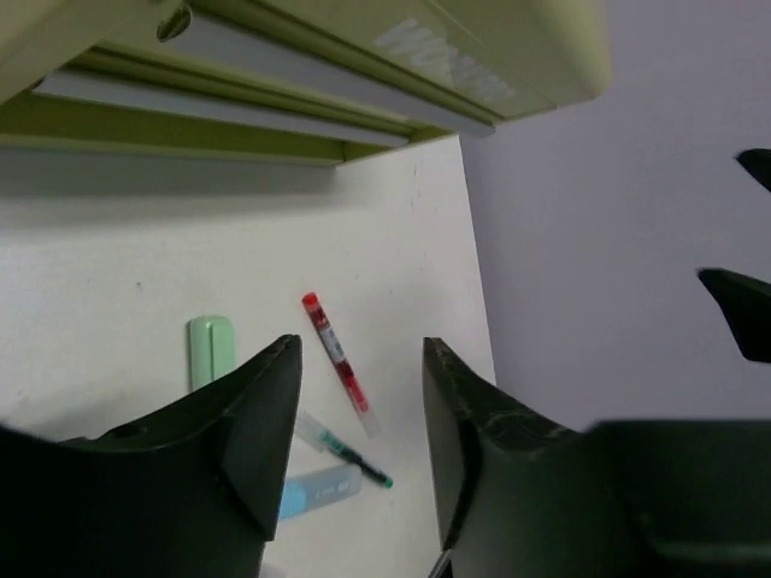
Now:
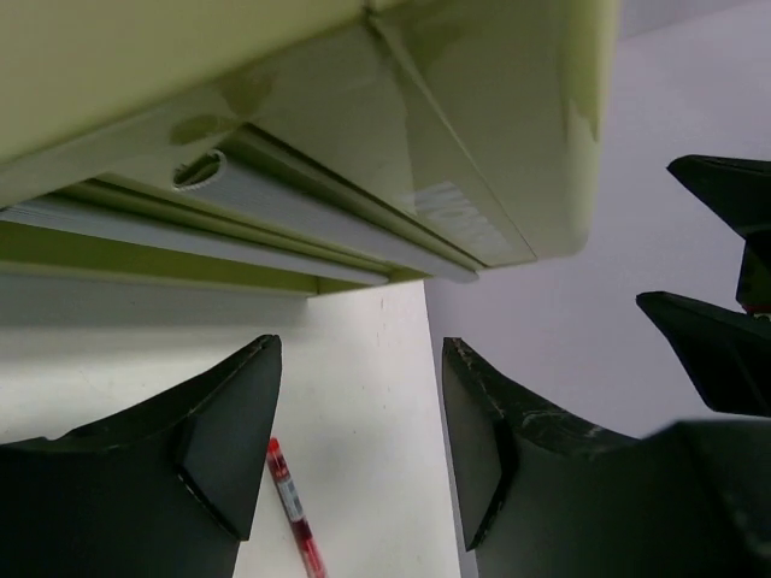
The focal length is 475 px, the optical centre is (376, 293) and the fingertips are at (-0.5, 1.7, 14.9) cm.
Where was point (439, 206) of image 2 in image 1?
[414, 48]
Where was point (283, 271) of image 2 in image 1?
[303, 136]
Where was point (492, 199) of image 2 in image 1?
[464, 35]
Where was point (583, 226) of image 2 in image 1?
[589, 64]
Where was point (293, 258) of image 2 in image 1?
[303, 119]
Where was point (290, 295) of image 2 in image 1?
[317, 163]
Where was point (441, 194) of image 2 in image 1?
[411, 34]
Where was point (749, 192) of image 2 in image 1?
out of view
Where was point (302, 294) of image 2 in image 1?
[329, 162]
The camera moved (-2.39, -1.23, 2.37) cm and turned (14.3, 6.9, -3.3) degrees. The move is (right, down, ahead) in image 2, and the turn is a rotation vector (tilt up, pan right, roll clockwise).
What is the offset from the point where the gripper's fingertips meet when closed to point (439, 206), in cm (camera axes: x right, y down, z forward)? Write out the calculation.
Same point in image 1: (414, 48)
Lens distortion: small
With the camera's turn undone = (414, 48) rotated by (-14.3, -6.9, 3.3) degrees = (365, 185)
Shift in x = 365 - 439 = -74 px
Pixels from centre = 365 - 376 = -11 px
Depth = (focal length · move right - pixels from centre · move ahead) / shift = (475 · (-2.39) - (-11) · 2.37) / (-74) = (-1135.25 - (-26.07)) / (-74) = -1109.18 / (-74) = 15.0 cm
Right of the camera = (x - centre x) · depth / focal length = (439 - 376) · 15.0 / 475 = 2.0 cm
Down from the camera = (y - centre y) · depth / focal length = (206 - 293) · 15.0 / 475 = -2.7 cm
Offset = (right, down, depth) - fingertips = (2.0, -2.7, 15.0) - (-0.5, 1.7, 14.9) = (2.5, -4.4, 0.1) cm
Would closing now pinch that exact spot? no
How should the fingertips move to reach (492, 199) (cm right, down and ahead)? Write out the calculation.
Same point in image 1: (464, 35)
Lens distortion: small
With the camera's turn undone = (464, 35) rotated by (-14.3, -6.9, 3.3) degrees = (410, 179)
Shift in x = 410 - 492 = -82 px
Pixels from centre = 410 - 376 = 34 px
Depth = (focal length · move right - pixels from centre · move ahead) / shift = (475 · (-2.39) - 34 · 2.37) / (-82) = (-1135.25 - 80.58) / (-82) = -1215.83 / (-82) = 14.8 cm
Right of the camera = (x - centre x) · depth / focal length = (492 - 376) · 14.8 / 475 = 3.6 cm
Down from the camera = (y - centre y) · depth / focal length = (199 - 293) · 14.8 / 475 = -2.9 cm
Offset = (right, down, depth) - fingertips = (3.6, -2.9, 14.8) - (-0.5, 1.7, 14.9) = (4.1, -4.6, -0.1) cm
Would closing now pinch that exact spot? no
